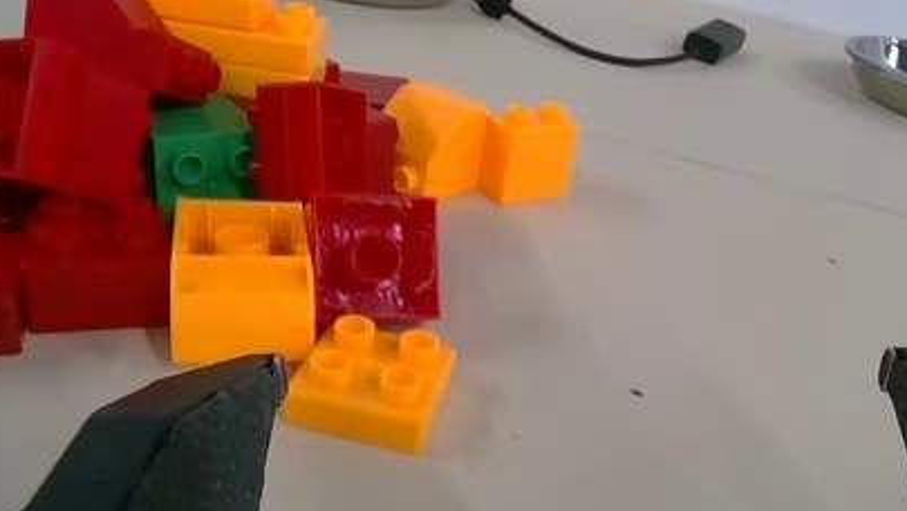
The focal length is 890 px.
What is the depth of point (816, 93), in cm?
55.3
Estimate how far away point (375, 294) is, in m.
0.225
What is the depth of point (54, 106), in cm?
19.7
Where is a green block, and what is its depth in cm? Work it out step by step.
Position in the image: (202, 144)
Opposite edges: (153, 166), (253, 142)
Apparent size = √((253 − 153)² + (166 − 142)²) = 103 px
True size ≈ 2.6 cm
Distance = focal length × true size / apparent size = 890 × 2.6 / 103 = 22.5 cm
